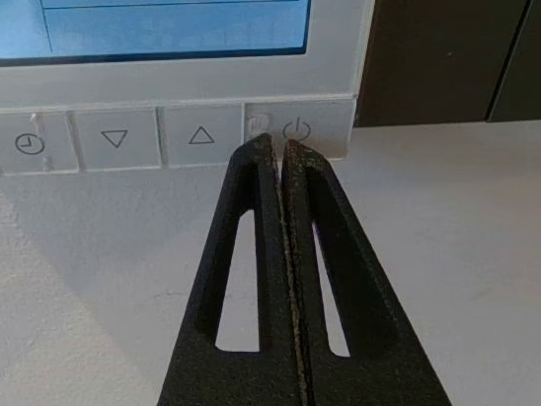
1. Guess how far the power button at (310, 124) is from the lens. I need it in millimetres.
about 117 millimetres
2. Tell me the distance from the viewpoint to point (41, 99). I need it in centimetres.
about 10.7 centimetres
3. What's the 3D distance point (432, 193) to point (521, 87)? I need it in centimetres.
about 3.4 centimetres
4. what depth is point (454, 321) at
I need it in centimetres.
about 19.0 centimetres
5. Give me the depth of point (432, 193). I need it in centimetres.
about 15.4 centimetres
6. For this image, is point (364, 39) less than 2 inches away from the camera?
no
